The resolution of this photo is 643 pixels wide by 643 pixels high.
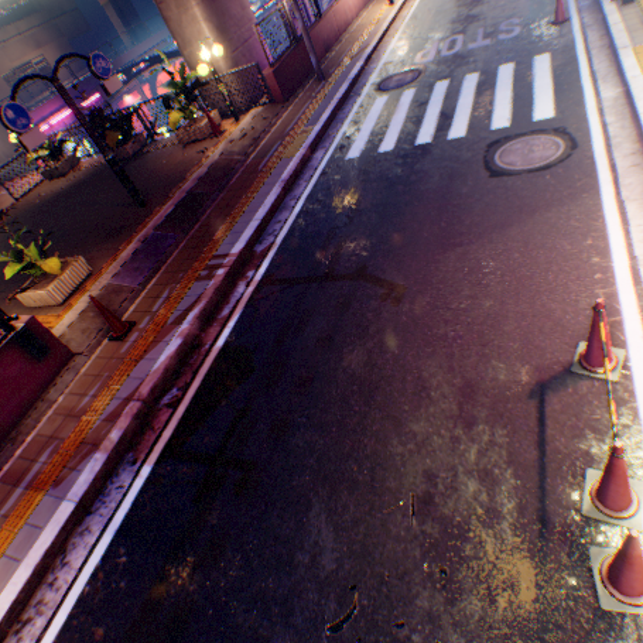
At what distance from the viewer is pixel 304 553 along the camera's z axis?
4.25m

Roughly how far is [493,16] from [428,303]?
11.9m

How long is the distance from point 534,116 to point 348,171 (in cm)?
360

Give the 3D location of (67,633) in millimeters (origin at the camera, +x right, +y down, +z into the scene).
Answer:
(-2455, 2992, 4557)

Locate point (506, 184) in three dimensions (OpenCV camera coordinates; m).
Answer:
(2.89, -2.16, 6.96)

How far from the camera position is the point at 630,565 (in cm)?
296

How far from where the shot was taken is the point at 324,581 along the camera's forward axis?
158 inches

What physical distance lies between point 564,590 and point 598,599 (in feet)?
0.68

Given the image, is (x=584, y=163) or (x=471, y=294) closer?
(x=471, y=294)

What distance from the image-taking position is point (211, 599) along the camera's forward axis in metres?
4.27

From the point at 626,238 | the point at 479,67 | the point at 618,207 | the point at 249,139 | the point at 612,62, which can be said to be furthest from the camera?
the point at 249,139

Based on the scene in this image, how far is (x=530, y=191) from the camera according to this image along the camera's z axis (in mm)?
6630

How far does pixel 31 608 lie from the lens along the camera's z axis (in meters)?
4.87

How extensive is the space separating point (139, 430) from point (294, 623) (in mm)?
3307

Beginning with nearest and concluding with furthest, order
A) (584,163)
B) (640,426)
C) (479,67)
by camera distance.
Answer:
(640,426)
(584,163)
(479,67)

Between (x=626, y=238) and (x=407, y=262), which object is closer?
(x=626, y=238)

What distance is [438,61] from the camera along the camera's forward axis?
38.9ft

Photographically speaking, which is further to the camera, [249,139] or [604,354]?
[249,139]

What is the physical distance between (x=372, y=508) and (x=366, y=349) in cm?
193

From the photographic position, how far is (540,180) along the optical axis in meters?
6.73

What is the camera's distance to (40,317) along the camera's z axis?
8751 mm

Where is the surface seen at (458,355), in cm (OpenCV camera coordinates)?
(153, 36, 511)

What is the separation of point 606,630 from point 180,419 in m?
4.77
